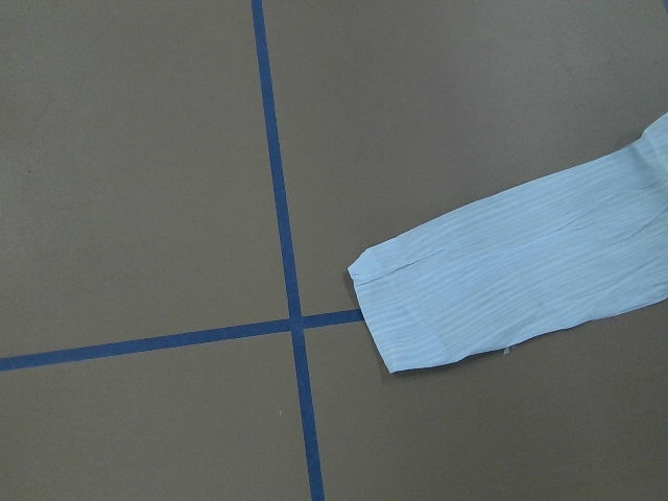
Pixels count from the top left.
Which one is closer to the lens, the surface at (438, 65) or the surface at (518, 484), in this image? That would be the surface at (518, 484).
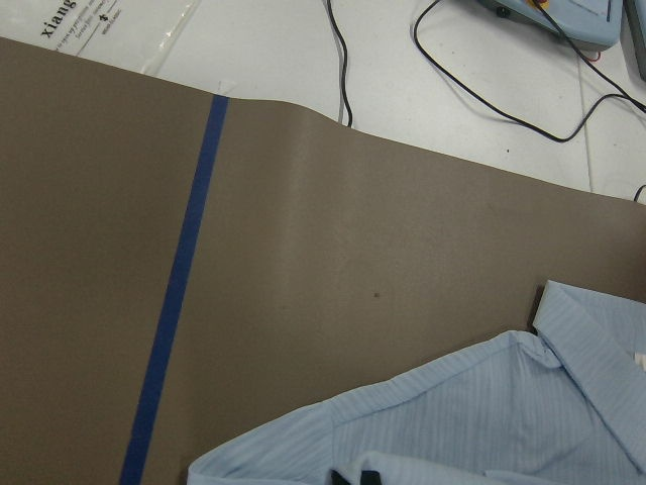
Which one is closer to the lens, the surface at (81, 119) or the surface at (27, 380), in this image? That would be the surface at (27, 380).
